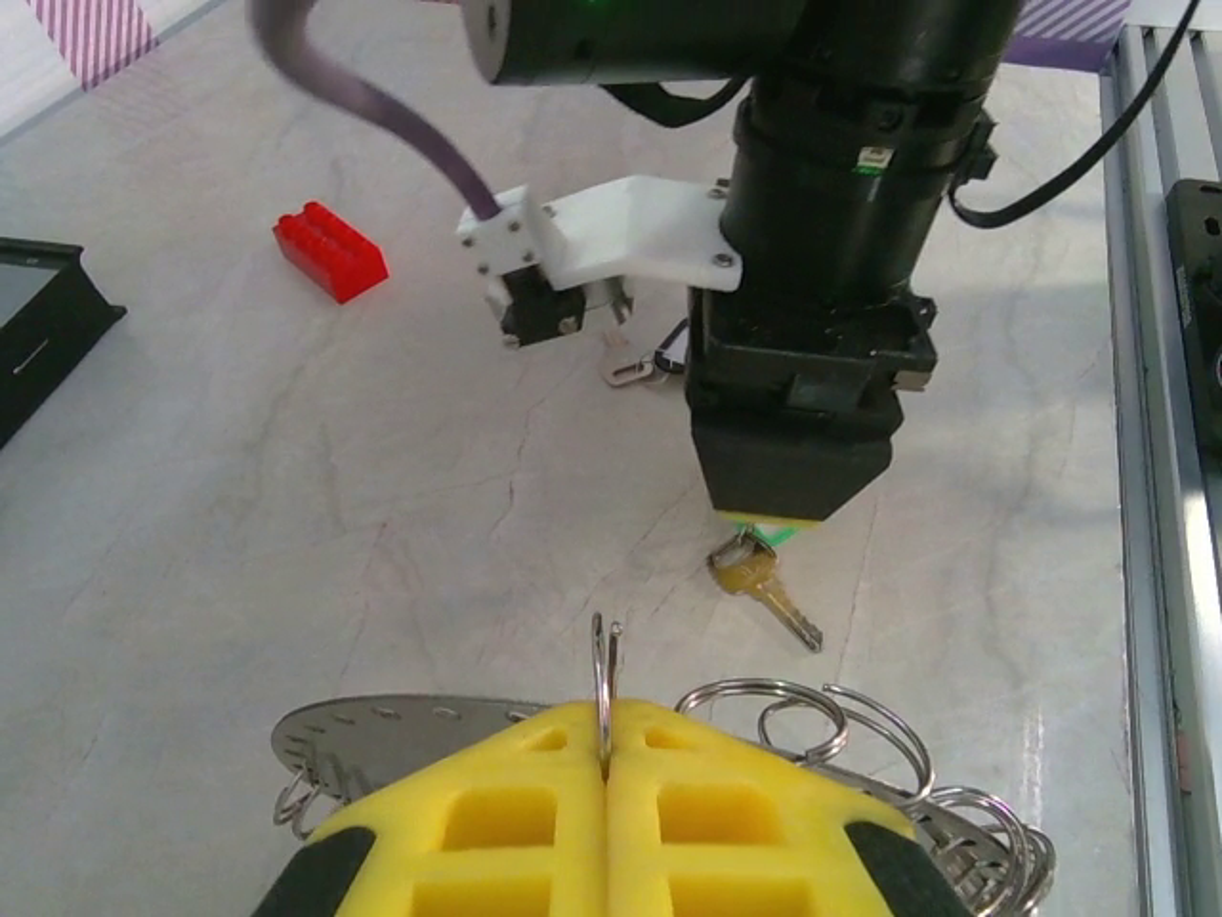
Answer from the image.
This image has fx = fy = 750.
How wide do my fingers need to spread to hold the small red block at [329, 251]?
About 3.6 cm across.
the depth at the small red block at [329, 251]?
Roughly 39.1 cm from the viewpoint.
